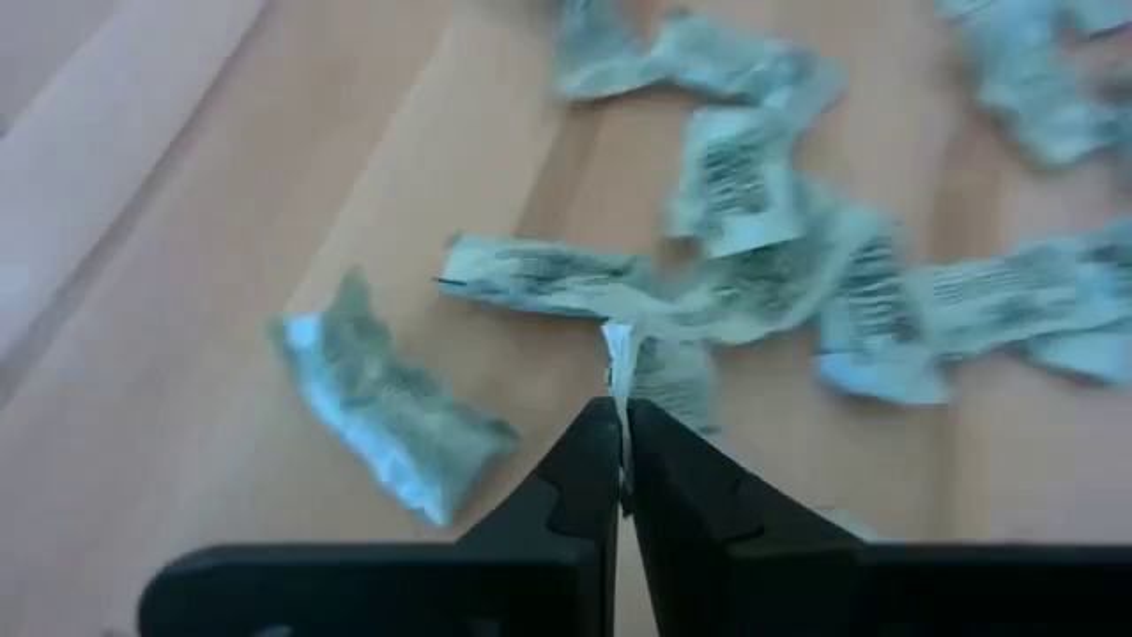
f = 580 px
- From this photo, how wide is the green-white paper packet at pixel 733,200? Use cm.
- 2.9 cm
